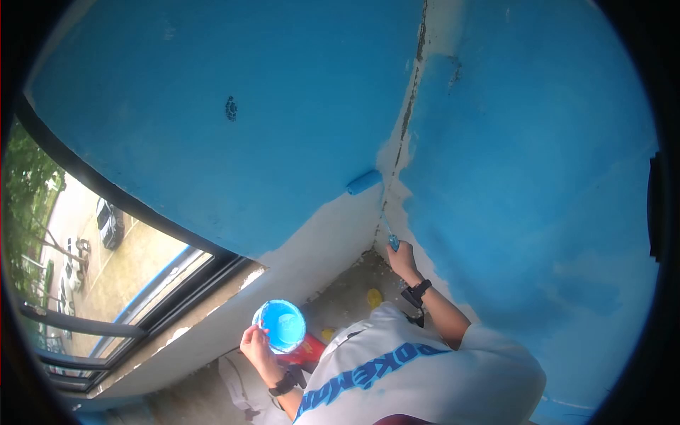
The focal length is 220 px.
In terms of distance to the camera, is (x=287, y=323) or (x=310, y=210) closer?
(x=310, y=210)

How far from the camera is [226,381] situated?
1.288 metres

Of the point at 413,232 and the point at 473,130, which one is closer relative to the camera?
the point at 473,130

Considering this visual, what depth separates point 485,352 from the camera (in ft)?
0.669

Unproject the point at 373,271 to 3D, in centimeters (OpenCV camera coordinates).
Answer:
(33.4, 54.0, 172.5)

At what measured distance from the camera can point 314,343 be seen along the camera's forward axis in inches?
59.67

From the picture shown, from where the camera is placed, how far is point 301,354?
4.565 feet

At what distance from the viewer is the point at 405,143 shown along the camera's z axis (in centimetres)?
54.7

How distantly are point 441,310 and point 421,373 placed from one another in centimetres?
30.0

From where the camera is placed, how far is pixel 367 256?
6.031 feet

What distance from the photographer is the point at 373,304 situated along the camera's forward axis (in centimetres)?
154.9

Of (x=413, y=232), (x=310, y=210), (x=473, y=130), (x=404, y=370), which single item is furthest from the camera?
(x=413, y=232)

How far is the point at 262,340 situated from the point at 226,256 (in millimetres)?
268

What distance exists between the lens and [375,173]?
0.563 m

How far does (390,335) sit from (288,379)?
0.273 meters

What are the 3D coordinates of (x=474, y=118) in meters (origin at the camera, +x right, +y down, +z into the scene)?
(0.250, -0.155, 0.302)

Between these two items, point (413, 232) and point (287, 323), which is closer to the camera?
point (287, 323)

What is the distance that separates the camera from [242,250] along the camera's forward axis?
0.432 metres

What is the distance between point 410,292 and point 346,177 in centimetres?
35.7

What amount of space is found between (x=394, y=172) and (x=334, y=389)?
625mm

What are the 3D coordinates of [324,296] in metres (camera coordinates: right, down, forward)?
(-0.069, 0.743, 1.691)

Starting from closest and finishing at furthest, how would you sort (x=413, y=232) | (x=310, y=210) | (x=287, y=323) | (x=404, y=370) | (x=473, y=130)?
1. (x=404, y=370)
2. (x=473, y=130)
3. (x=310, y=210)
4. (x=287, y=323)
5. (x=413, y=232)

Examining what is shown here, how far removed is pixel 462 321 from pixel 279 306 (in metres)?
0.576
